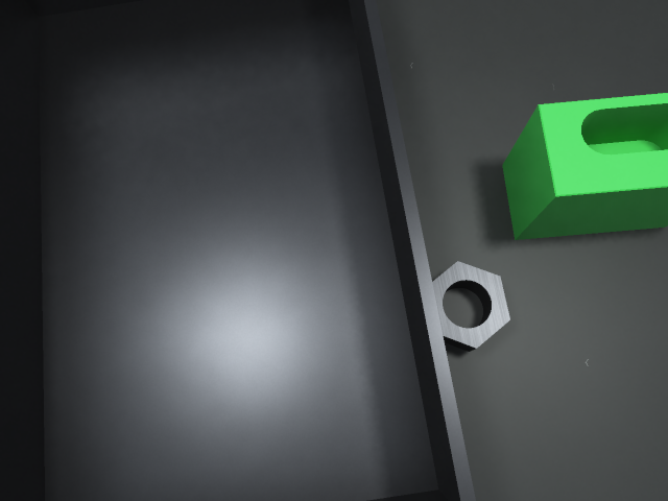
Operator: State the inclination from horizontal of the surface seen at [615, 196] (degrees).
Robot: ~90°.
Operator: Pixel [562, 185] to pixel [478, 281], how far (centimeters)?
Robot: ~6.4 cm.
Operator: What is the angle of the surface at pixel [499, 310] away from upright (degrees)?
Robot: ~90°.
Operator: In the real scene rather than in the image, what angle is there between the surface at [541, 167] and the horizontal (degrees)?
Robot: ~90°.
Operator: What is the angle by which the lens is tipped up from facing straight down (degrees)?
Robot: ~15°.
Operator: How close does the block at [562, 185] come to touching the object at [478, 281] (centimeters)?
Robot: ~2.8 cm.
